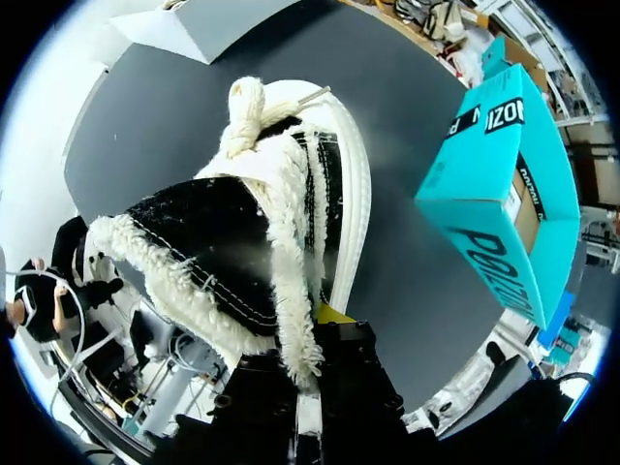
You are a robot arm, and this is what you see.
What depth would a depth sensor at the camera report for pixel (x=379, y=77)?
1: 11.5 cm 2: 23.8 cm 3: 5.5 cm 4: 2.7 cm
Answer:
2: 23.8 cm
Guess how far pixel (x=435, y=345) is from the lens.
1: 45.8 cm 2: 70.7 cm 3: 29.7 cm
Answer:
3: 29.7 cm
Could you estimate how far pixel (x=401, y=276) is from the camera?
1: 15.0 cm 2: 4.5 cm 3: 8.2 cm 4: 27.4 cm
Answer:
4: 27.4 cm
Depth to pixel (x=218, y=108), please.
1: 14.6 cm 2: 23.6 cm
Answer:
2: 23.6 cm
Between pixel (x=403, y=351) and pixel (x=401, y=276), what's the distance?
1: 28.5 cm 2: 4.6 cm 3: 15.5 cm 4: 8.5 cm
Answer:
3: 15.5 cm
Estimate the true distance between pixel (x=435, y=345) and pixel (x=379, y=77).
1: 69.5 cm 2: 48.7 cm 3: 99.3 cm 4: 34.1 cm
Answer:
2: 48.7 cm
Camera-to-pixel (x=403, y=351) range?
1: 44.0 cm 2: 29.4 cm
Answer:
2: 29.4 cm
Camera-to-pixel (x=470, y=286) range?
1: 56.5 cm 2: 28.5 cm
Answer:
2: 28.5 cm
